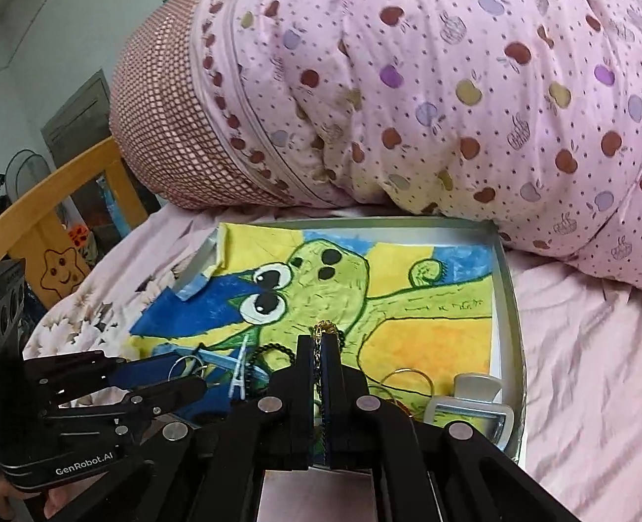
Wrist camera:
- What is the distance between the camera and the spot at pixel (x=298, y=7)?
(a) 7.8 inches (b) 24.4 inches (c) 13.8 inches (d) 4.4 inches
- a
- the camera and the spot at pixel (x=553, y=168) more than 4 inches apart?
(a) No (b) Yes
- b
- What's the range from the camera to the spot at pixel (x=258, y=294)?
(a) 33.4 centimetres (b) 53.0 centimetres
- a
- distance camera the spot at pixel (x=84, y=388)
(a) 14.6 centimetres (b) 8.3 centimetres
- a
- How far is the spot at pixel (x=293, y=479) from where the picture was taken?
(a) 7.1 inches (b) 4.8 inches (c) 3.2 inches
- a
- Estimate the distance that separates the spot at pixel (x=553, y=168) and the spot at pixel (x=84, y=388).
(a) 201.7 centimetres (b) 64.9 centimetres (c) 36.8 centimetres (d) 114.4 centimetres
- c
